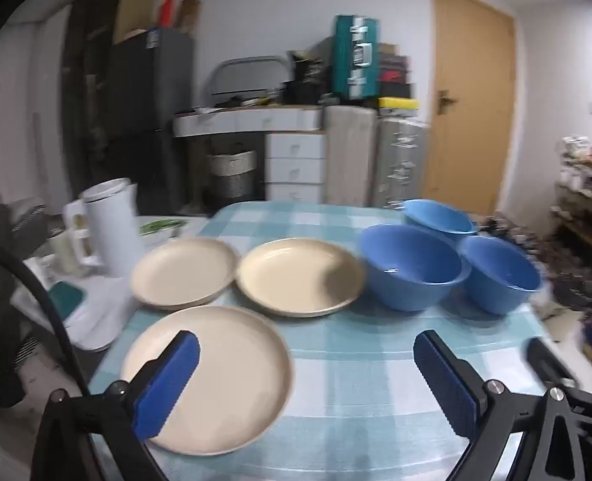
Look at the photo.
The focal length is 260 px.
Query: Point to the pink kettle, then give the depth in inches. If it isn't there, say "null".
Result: null
Query: Tell me how far into the scene the white kettle sits, measured from the camera. [inches]
If it isn't there, say "null".
Result: The white kettle sits about 19.7 inches away.
Query: Report the point-to-point distance between the spot at pixel (126, 111) and the spot at pixel (299, 393). [inches]
Result: 83.1 inches or so.
Query: How far away from the viewer does the spot at pixel (377, 319) sit in inches?
Result: The depth is 13.3 inches.
